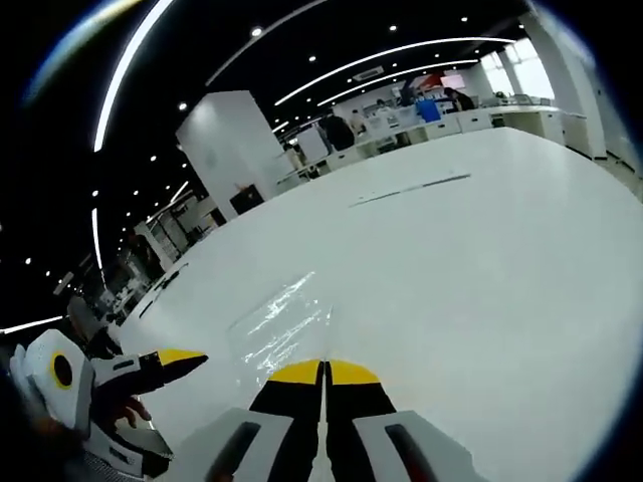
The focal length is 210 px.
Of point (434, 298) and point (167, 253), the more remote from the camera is point (167, 253).
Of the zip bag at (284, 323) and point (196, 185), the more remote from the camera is point (196, 185).
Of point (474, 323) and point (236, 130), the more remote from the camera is point (236, 130).
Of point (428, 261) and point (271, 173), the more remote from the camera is point (271, 173).
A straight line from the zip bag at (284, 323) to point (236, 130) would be 2.82 metres long.
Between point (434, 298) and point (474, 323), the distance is 0.05 metres.
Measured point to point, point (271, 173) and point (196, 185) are 1.37 metres apart.
